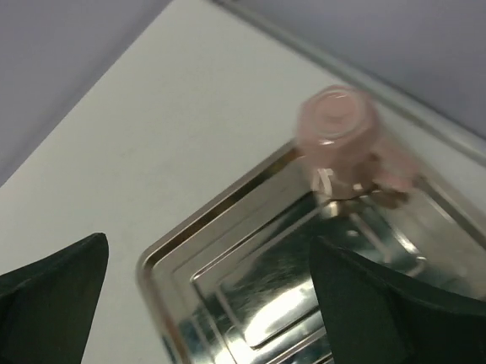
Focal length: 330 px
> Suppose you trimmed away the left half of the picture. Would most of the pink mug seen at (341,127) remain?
Yes.
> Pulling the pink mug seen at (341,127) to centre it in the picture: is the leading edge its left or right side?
Left.
